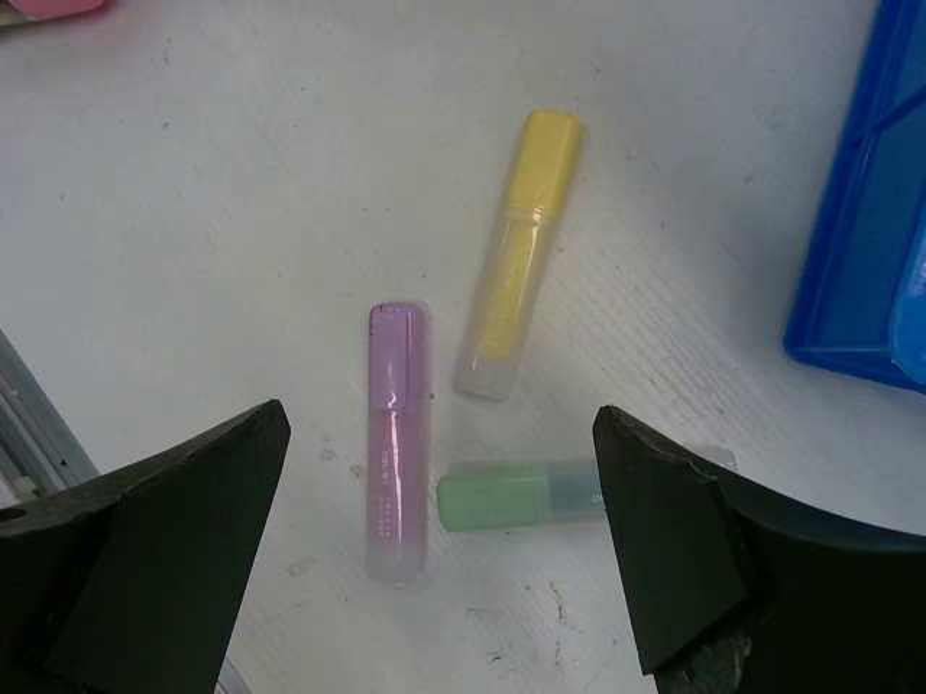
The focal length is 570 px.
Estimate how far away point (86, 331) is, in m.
0.279
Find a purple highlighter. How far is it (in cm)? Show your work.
Position in the image: (397, 425)
Edge pixels: (396, 582), (400, 303)
Size in the image = √((400 - 396)² + (582 - 303)²) = 279 px
Actual size ≈ 11.8 cm
Distance = focal length × actual size / size in the image = 570 × 11.8 / 279 = 24.1 cm
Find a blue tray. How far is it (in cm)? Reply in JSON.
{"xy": [857, 324], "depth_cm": 17.1}
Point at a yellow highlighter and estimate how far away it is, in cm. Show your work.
Position in the image: (523, 239)
Edge pixels: (478, 394), (559, 113)
Size in the image = √((559 - 478)² + (394 - 113)²) = 292 px
Actual size ≈ 11.7 cm
Distance = focal length × actual size / size in the image = 570 × 11.7 / 292 = 22.8 cm
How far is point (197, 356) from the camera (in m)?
0.268
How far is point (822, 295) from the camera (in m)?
0.202
